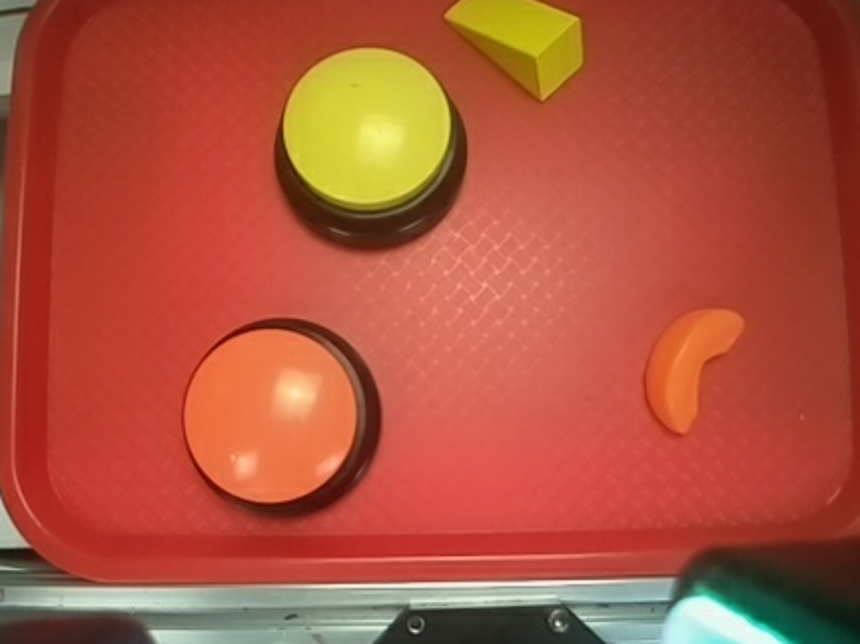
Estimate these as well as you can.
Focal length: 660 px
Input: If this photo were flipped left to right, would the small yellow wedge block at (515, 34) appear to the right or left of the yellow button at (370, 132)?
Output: Left
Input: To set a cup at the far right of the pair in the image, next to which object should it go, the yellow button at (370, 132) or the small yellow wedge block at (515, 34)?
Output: The small yellow wedge block
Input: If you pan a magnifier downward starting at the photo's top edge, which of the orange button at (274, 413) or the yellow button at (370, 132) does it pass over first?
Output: The yellow button
